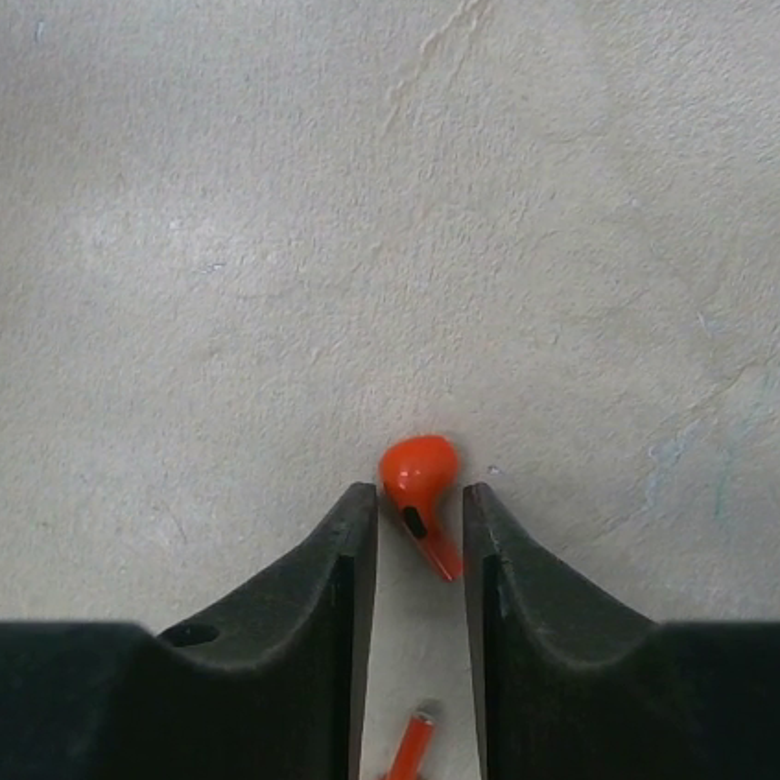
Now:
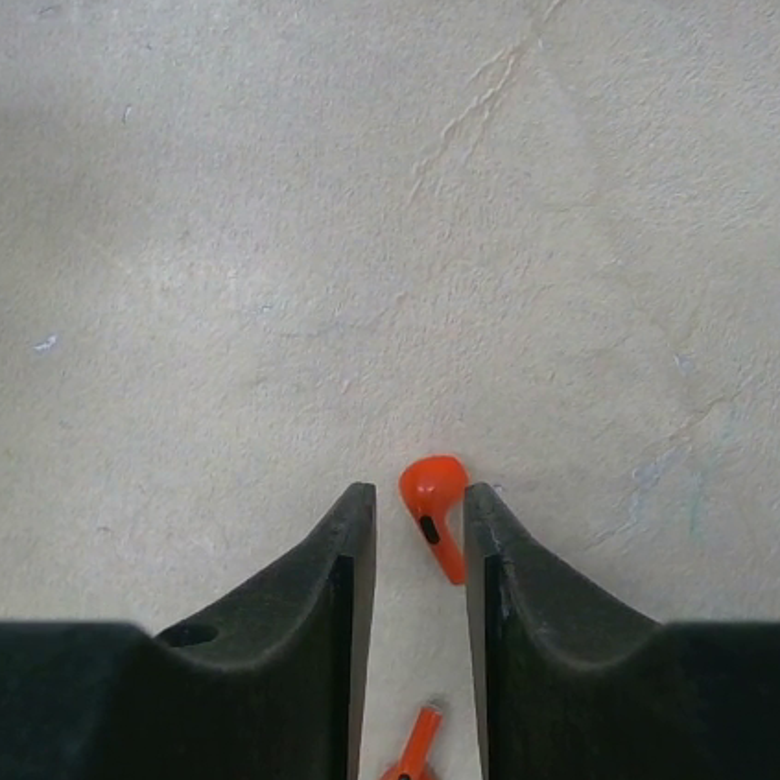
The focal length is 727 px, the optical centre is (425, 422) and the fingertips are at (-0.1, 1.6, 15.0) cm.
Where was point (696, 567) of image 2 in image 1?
[720, 555]
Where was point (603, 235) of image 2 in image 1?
[615, 170]
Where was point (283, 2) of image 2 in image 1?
out of view
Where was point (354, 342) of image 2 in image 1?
[323, 303]
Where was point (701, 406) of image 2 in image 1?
[729, 372]
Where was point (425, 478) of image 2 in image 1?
[409, 462]
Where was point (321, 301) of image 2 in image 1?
[283, 256]
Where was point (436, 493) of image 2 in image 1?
[422, 478]
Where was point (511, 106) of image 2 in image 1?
[504, 12]
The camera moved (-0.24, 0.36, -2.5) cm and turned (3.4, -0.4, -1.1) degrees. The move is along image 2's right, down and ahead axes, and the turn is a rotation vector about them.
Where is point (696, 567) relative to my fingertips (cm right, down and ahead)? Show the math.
In image 1: (720, 555)
Lens distortion: small
Corrected for the turn = (720, 555) rotated by (-3.4, 0.4, 1.1) degrees = (727, 606)
Shift in y = 606 - 567 = 39 px
Pixels from centre = 606 - 422 = 184 px
Depth = (focal length * move down - pixels from centre * move ahead) / shift = (727 * 0.36 - 184 * (-2.5)) / 39 = (261.72 - (-460)) / 39 = 721.72 / 39 = 18.5 cm
Right of the camera = (x - centre x) * depth / focal length = (696 - 425) * 18.5 / 727 = 6.9 cm
Down from the camera = (y - centre y) * depth / focal length = (567 - 422) * 18.5 / 727 = 3.7 cm
Offset = (right, down, depth) - fingertips = (6.9, 3.7, 18.5) - (-0.1, 1.6, 15.0) = (7.0, 2.1, 3.5) cm
Is that point where the fingertips would close? no
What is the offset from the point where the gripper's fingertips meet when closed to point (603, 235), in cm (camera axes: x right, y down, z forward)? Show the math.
In image 1: (615, 170)
Lens distortion: small
Corrected for the turn = (615, 170) rotated by (-3.4, 0.4, 1.1) degrees = (621, 221)
Shift in x = 621 - 603 = 18 px
Pixels from centre = 621 - 425 = 196 px
Depth = (focal length * move right - pixels from centre * move ahead) / shift = (727 * (-0.24) - 196 * (-2.5)) / 18 = (-174.48 - (-490)) / 18 = 315.52 / 18 = 17.5 cm
Right of the camera = (x - centre x) * depth / focal length = (603 - 425) * 17.5 / 727 = 4.3 cm
Down from the camera = (y - centre y) * depth / focal length = (235 - 422) * 17.5 / 727 = -4.5 cm
Offset = (right, down, depth) - fingertips = (4.3, -4.5, 17.5) - (-0.1, 1.6, 15.0) = (4.4, -6.1, 2.5) cm
Is that point where the fingertips would close? no
